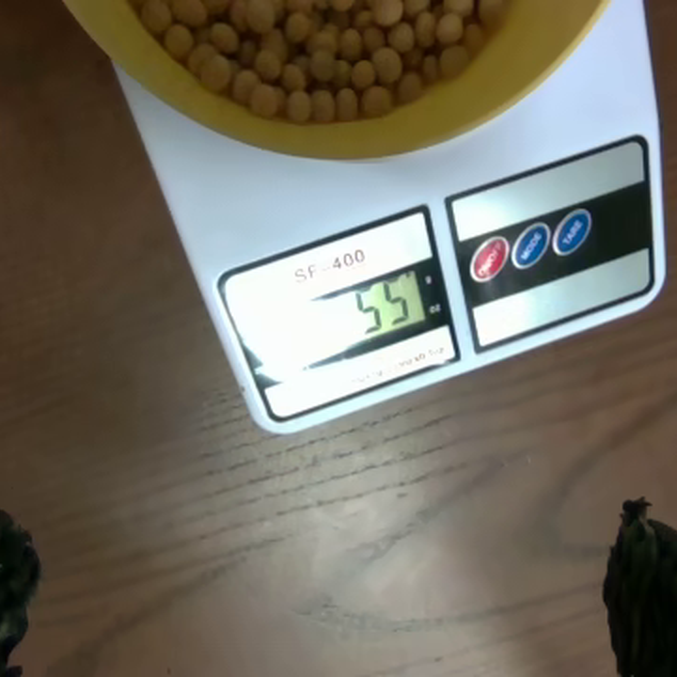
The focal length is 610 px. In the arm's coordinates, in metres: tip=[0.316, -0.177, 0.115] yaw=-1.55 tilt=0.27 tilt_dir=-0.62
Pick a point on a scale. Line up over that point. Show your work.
Scale: at (393, 269)
Spot straight below the gripper: (269, 365)
Gap right in the image ≈ 0.039 m
Gap up in the image ≈ 0.031 m
Image right, in the arm's axes = (cos(yaw), sin(yaw)) = (cos(-1.55), sin(-1.55)) = (0.021, -1.000)
Image up, in the arm's axes = (-sin(yaw), cos(yaw)) = (1.000, 0.021)
Move = gap right × image right + gap up × image up = 0.039 × (0.021, -1.000) + 0.031 × (1.000, 0.021) = (0.032, -0.038) m
Goal = tip + move = (0.316, -0.177) + (0.032, -0.038) = (0.348, -0.215) m
Distance to move = √(0.032² + (-0.038)²) = 0.050 m
Already lined up (within 0.02 m)? 0.050 ≥ 0.02, so no
